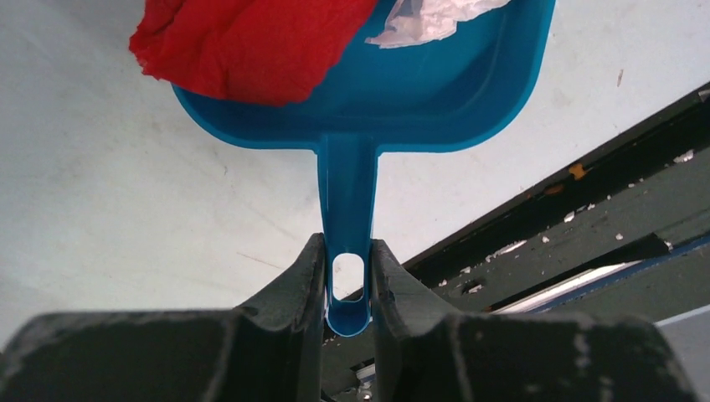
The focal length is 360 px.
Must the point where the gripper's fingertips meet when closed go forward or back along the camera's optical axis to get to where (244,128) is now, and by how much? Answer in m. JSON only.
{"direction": "back", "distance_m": 0.026}

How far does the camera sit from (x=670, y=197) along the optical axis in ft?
0.579

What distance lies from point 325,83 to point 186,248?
0.474 ft

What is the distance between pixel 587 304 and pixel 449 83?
18.0cm

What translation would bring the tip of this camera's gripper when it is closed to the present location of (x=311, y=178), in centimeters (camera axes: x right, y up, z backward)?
(-2.2, 3.0, -3.3)

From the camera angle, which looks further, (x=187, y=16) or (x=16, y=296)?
(x=16, y=296)

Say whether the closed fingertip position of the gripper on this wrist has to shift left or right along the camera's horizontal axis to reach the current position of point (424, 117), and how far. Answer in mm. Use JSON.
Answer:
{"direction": "right", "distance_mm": 27}

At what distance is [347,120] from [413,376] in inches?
4.11

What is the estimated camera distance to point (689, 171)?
0.549 ft

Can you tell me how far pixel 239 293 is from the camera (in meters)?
0.243

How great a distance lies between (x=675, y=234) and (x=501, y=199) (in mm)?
98

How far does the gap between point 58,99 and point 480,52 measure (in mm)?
183

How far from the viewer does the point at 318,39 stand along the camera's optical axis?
10.9cm

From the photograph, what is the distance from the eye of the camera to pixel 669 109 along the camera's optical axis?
0.153 metres

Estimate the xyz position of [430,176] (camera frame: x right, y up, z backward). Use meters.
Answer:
(0.037, 0.013, -0.178)

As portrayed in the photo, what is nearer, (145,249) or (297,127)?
(297,127)

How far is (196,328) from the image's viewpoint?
33mm

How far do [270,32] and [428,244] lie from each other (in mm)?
144

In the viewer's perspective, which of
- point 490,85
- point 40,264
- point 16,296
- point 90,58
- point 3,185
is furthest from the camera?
point 16,296

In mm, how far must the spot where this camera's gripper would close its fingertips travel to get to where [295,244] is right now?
72

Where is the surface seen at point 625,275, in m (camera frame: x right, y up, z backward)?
(0.157, -0.042, -0.208)

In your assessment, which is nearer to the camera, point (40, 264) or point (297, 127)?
point (297, 127)

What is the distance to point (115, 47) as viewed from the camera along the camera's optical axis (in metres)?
0.146

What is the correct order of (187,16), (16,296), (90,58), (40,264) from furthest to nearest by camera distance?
(16,296) → (40,264) → (90,58) → (187,16)

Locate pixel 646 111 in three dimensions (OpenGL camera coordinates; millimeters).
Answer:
(125, 39, -153)

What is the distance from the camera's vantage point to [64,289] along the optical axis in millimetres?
250

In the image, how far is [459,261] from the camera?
21.7 cm
